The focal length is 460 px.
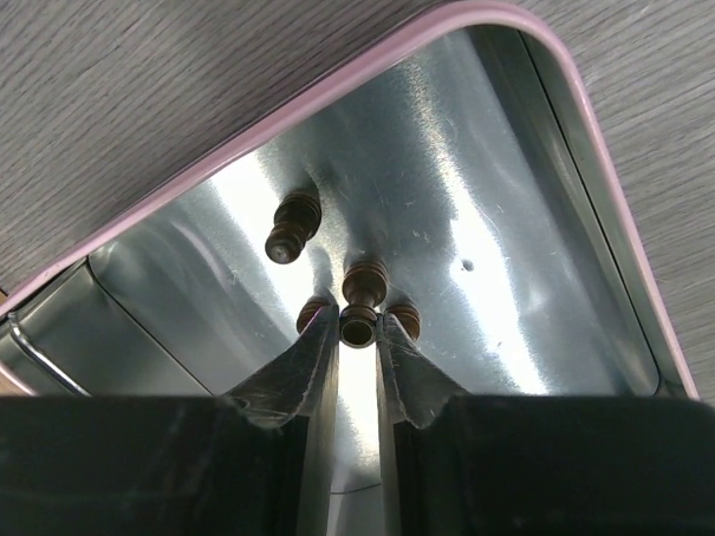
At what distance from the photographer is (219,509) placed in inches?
1.37

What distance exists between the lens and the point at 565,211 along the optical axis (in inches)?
5.98

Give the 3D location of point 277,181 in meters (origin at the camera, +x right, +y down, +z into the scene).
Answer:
(-0.027, -0.030, 0.159)

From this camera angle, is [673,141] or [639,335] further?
[639,335]

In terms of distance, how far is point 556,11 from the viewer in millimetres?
125

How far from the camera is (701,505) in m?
0.030

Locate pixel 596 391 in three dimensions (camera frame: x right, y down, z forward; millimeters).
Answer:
(101, 52, 193)

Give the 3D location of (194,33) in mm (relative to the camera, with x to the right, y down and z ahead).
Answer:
(-50, -72, 141)

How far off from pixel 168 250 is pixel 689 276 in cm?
19.3

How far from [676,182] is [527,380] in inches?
3.72

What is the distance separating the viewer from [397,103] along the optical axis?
14.0 centimetres

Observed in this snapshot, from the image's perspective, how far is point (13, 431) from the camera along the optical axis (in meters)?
0.033

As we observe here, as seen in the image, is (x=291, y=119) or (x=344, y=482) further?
(x=344, y=482)

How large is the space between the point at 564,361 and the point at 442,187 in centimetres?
9.2

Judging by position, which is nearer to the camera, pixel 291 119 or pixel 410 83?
pixel 291 119

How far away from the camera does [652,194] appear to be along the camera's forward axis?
0.148 m

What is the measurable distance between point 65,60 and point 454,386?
15.7 centimetres

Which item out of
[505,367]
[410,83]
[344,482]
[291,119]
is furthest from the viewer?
[344,482]

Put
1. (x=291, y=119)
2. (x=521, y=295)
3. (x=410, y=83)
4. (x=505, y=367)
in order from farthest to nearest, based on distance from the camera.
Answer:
1. (x=505, y=367)
2. (x=521, y=295)
3. (x=410, y=83)
4. (x=291, y=119)

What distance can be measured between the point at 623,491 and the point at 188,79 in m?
0.157

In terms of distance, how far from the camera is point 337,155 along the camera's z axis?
5.95 inches

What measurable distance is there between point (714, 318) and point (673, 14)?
111 mm

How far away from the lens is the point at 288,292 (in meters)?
0.183
